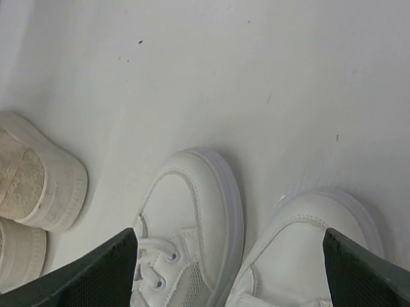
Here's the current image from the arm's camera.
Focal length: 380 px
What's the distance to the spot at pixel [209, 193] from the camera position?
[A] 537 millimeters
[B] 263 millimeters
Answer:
B
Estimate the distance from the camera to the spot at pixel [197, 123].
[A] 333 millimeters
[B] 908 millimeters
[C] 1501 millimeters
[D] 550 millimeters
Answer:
A
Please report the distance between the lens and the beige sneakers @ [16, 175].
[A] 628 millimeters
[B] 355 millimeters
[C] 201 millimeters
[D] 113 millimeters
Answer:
B
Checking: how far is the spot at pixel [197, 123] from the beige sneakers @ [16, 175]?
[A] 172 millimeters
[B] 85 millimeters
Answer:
A
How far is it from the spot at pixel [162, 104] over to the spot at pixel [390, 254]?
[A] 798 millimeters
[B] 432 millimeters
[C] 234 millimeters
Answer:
C
